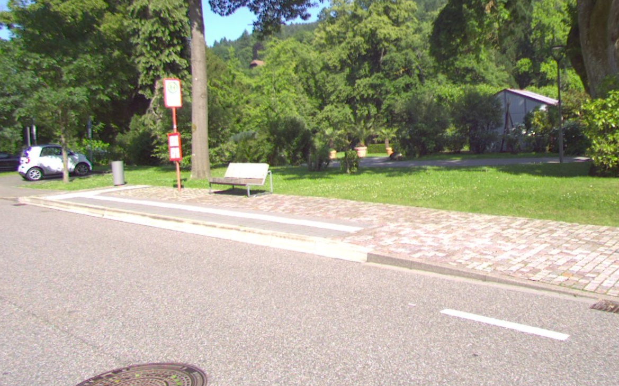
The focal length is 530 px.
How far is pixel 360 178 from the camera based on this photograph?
15479mm

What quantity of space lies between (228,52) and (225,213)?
3040 cm

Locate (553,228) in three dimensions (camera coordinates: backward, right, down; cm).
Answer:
(-758, 362, 52)

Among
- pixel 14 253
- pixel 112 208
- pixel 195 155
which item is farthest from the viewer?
pixel 195 155

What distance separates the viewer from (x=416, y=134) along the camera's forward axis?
93.6 ft

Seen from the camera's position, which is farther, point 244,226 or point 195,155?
point 195,155

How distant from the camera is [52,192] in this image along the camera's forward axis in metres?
19.1

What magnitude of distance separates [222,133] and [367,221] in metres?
14.8

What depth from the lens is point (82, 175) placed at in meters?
26.2

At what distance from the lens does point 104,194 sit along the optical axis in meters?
16.1

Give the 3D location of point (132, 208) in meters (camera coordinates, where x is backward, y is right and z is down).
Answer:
(-12.66, -3.97, 0.30)

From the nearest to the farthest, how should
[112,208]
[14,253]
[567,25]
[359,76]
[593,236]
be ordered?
[593,236]
[14,253]
[112,208]
[567,25]
[359,76]

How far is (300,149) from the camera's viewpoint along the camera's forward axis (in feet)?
75.3

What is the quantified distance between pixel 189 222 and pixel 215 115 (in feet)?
43.6

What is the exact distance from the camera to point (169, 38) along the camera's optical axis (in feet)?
136

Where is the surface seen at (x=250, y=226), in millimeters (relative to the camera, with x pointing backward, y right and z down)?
(-9226, -981, 531)

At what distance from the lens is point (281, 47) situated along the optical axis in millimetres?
41125

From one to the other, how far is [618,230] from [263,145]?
18.3 metres

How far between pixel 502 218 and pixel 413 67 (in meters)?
62.7

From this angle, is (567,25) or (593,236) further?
(567,25)

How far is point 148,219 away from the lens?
1126cm

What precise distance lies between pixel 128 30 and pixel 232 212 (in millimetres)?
36290

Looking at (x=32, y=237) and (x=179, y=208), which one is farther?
(x=179, y=208)
